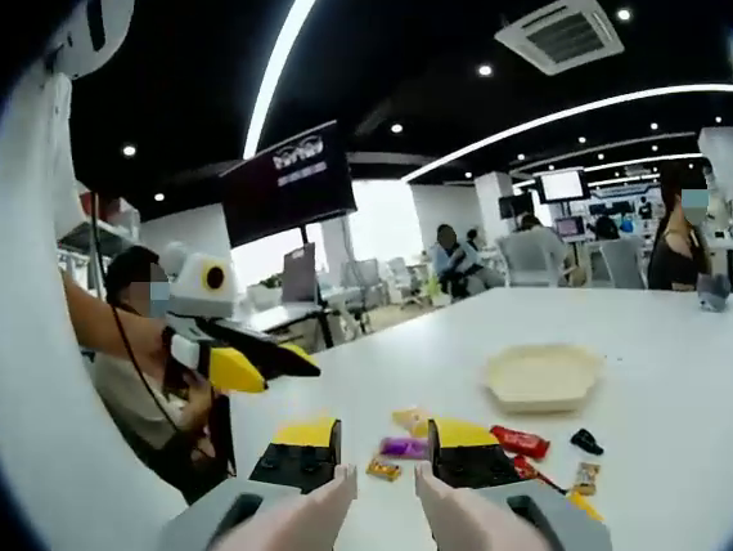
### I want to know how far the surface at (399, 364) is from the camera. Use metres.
0.60 metres.

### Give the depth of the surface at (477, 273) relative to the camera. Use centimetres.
269 centimetres.

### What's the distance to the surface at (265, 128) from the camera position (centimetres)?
297 centimetres.

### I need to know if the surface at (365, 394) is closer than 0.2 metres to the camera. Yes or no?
No.

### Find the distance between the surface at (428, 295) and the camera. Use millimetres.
4529 millimetres.

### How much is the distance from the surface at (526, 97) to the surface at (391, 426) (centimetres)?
412 centimetres.

